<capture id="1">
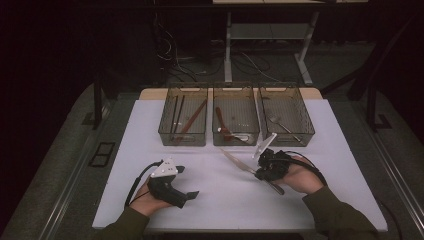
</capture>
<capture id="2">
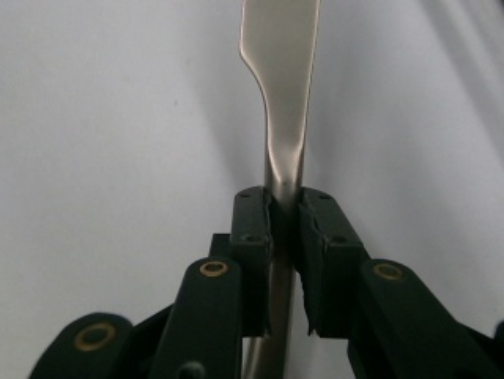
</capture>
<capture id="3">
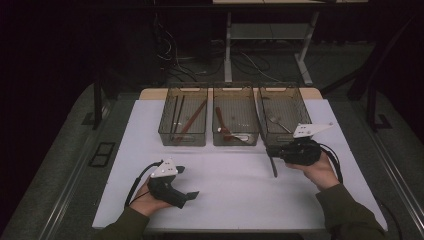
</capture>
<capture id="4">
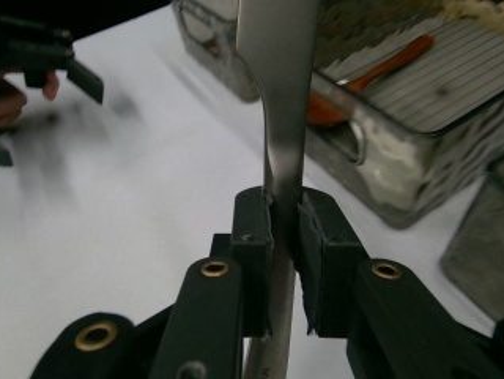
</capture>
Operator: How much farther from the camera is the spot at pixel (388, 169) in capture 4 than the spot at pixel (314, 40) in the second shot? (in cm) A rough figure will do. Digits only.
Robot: 10
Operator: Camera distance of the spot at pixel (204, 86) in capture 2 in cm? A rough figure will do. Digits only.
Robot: 13
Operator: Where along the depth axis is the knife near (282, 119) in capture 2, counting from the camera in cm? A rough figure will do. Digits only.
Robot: 9
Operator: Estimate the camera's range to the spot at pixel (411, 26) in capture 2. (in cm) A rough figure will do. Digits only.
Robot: 14
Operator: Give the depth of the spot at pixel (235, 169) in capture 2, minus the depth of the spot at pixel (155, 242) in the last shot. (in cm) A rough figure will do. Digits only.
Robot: -10
